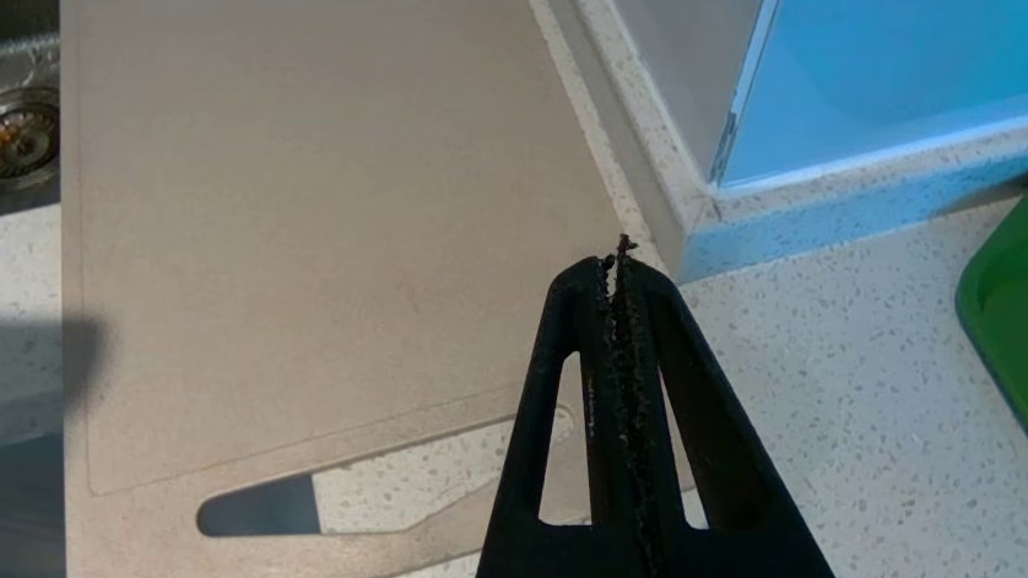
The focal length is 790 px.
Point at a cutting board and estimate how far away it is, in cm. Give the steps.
Location: (298, 200)
Edges: (63, 321), (629, 214)
Apparent size = √((629 - 63)² + (321 - 214)²) = 576 px
True size ≈ 25.5 cm
Depth = focal length · true size / apparent size = 790 · 25.5 / 576 = 35.0 cm
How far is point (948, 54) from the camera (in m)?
0.291
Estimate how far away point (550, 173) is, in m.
0.379
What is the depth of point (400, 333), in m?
0.339
